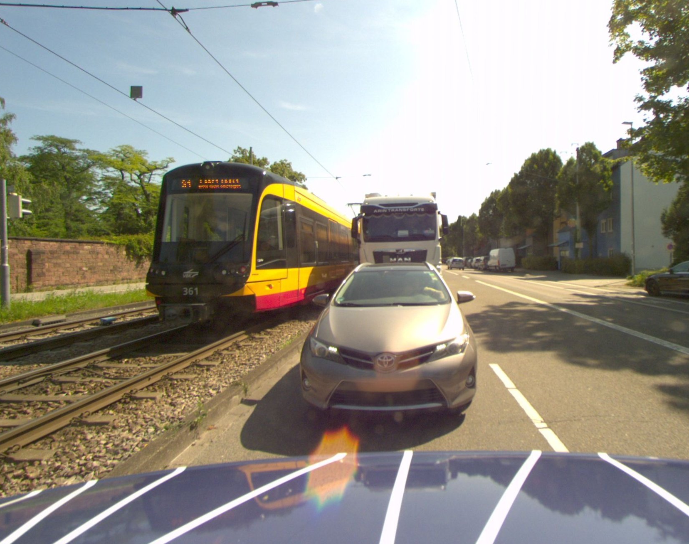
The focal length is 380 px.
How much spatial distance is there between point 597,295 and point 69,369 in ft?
54.5

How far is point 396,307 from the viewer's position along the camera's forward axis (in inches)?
210

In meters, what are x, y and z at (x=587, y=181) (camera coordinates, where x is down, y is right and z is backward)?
(-7.30, 19.67, -27.50)

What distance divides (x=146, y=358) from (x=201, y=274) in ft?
6.60

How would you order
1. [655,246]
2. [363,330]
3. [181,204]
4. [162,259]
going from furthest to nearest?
1. [655,246]
2. [181,204]
3. [162,259]
4. [363,330]

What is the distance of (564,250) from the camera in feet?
113

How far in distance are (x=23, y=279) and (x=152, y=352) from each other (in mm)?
12118

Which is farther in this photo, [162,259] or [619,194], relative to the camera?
[619,194]

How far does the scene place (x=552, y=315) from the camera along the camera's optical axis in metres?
9.31

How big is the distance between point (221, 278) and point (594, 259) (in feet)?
102

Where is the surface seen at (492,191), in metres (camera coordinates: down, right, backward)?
(-13.64, 25.27, -60.17)

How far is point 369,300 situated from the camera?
6.17m

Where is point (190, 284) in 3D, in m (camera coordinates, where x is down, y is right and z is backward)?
(0.17, -2.29, -6.37)

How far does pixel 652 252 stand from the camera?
2764 centimetres

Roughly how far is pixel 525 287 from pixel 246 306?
15724 millimetres

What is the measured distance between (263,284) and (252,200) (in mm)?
1957

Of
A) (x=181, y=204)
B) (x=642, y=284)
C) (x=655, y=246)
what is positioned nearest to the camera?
(x=181, y=204)

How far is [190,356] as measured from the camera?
731 centimetres

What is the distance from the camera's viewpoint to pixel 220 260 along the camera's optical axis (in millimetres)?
6697

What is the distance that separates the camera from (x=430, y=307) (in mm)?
5094

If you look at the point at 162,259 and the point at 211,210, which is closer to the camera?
the point at 162,259

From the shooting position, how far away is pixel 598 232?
3209 cm

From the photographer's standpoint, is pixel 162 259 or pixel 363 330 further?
pixel 162 259
